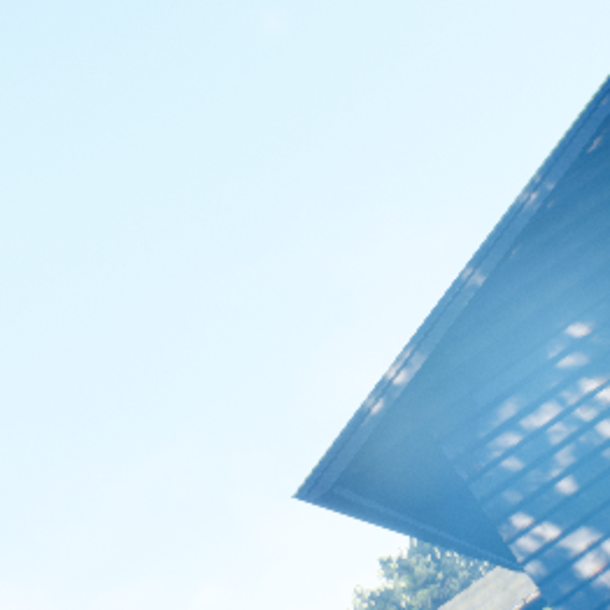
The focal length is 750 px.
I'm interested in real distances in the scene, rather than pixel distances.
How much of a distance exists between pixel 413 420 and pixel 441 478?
2175 mm

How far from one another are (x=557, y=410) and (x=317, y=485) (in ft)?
7.77

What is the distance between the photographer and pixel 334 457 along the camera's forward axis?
680cm

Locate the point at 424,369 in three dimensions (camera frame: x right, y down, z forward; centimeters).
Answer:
(123, 65, 736)

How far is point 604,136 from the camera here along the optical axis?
7637 mm

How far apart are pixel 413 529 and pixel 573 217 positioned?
485 cm

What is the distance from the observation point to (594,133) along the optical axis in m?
7.14

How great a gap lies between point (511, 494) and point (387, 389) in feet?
5.01

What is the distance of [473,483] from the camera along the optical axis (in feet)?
22.3

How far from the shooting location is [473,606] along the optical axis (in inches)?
1209

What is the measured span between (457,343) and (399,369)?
2.81 feet

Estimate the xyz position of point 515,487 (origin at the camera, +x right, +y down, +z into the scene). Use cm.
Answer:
(198, 172, 663)

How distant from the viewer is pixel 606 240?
7.20 meters

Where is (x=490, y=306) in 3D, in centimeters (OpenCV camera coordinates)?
(190, 2, 740)

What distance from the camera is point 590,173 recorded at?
7534mm

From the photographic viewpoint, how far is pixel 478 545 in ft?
49.2

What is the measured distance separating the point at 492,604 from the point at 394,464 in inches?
992

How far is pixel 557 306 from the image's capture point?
23.4 feet
